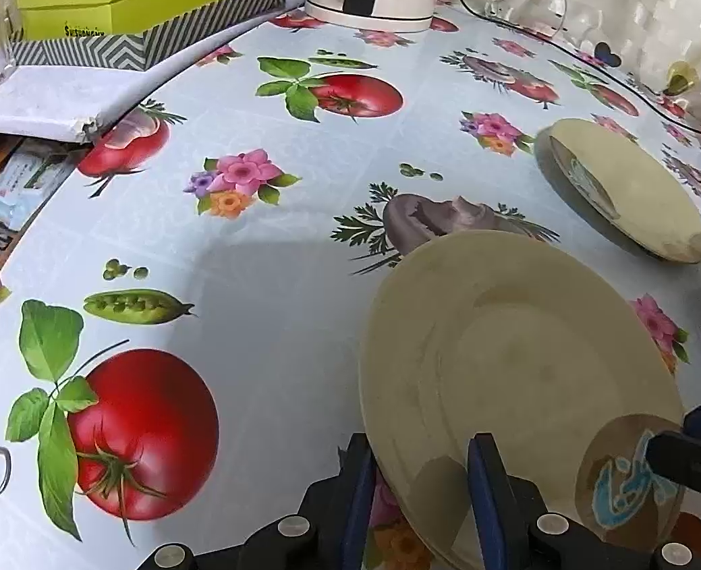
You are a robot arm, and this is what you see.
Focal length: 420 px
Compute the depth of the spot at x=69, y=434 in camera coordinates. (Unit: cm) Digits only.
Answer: 13.1
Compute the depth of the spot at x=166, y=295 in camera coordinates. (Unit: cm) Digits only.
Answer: 17.1
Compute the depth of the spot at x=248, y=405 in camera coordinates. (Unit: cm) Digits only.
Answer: 14.7
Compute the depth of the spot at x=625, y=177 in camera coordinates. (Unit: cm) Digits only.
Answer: 26.8
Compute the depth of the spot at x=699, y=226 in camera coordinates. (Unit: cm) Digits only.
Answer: 23.5
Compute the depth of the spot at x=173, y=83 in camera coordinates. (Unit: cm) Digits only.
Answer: 26.5
